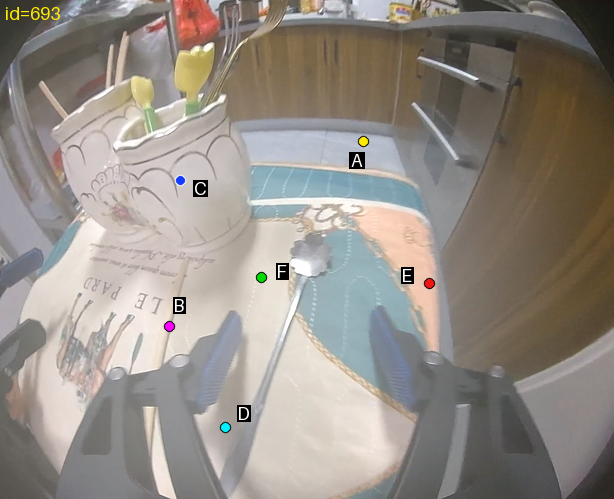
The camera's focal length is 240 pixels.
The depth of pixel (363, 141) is 132 centimeters.
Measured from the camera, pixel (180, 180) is 11 centimeters away.
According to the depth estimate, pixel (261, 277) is 15 centimeters from the camera.
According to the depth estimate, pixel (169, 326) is 13 centimeters from the camera.
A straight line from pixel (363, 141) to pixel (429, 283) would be 141 centimeters long.
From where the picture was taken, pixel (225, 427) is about 9 centimeters away.
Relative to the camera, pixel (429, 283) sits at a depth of 14 centimeters.
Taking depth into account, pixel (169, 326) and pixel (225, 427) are 7 centimeters apart.
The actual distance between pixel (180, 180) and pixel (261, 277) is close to 8 centimeters.
